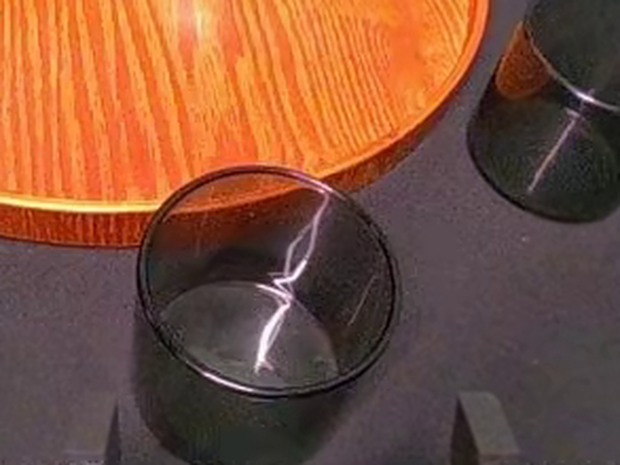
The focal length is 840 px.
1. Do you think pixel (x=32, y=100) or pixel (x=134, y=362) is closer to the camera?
Pixel (x=134, y=362).
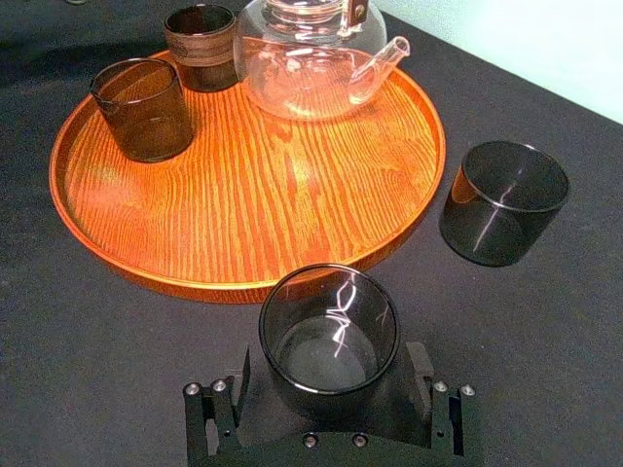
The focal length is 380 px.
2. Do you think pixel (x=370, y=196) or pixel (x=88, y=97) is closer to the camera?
Pixel (x=370, y=196).
